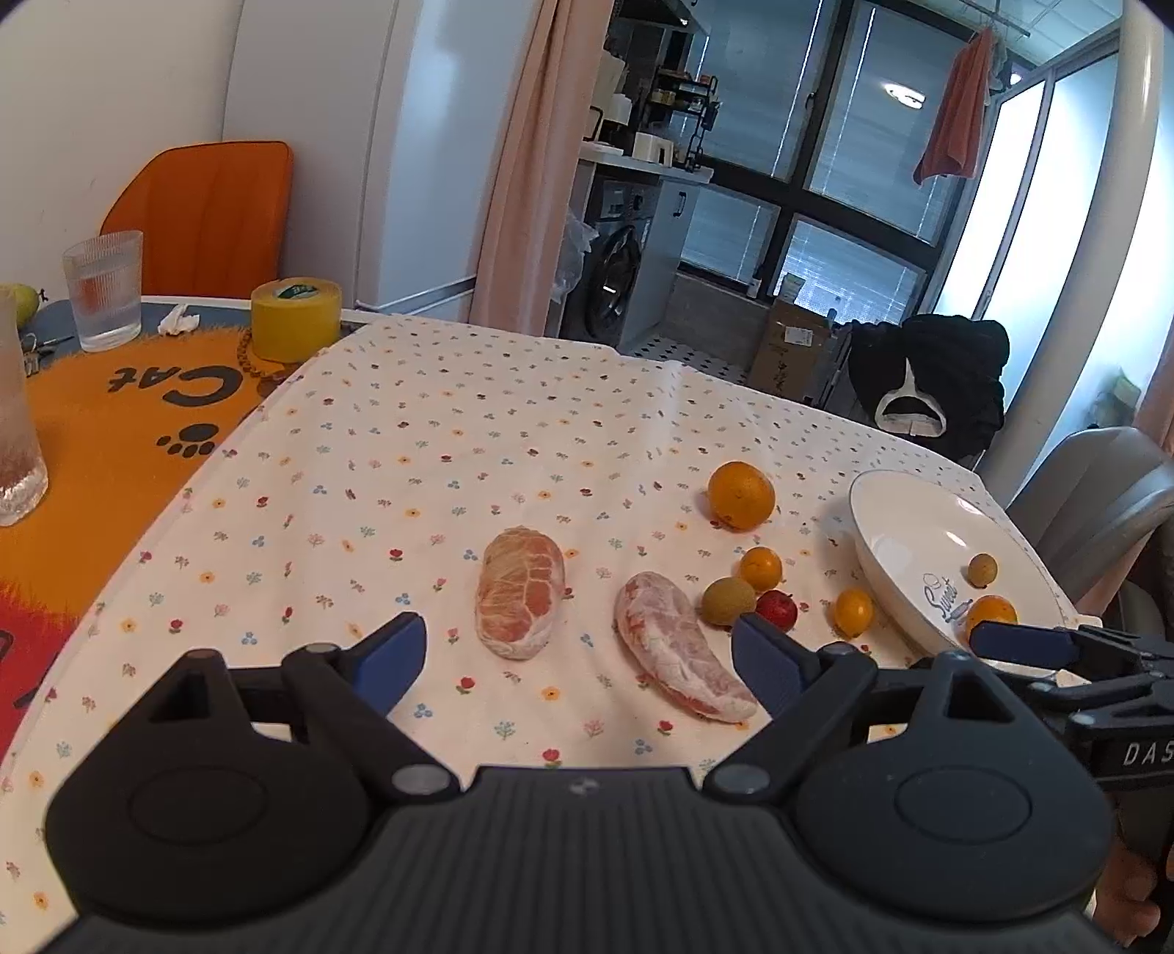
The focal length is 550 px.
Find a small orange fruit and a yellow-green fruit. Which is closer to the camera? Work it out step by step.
Small orange fruit: at (739, 488), depth ≈ 32.5 cm
Yellow-green fruit: at (727, 597), depth ≈ 26.5 cm
Compare the depths: 26.5 < 32.5
Closer to the camera: yellow-green fruit
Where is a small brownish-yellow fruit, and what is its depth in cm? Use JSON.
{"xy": [980, 571], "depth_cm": 33.7}
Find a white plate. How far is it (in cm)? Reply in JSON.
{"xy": [919, 534], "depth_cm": 37.2}
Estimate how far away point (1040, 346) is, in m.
0.97
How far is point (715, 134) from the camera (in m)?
2.36
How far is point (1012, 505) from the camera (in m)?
1.07
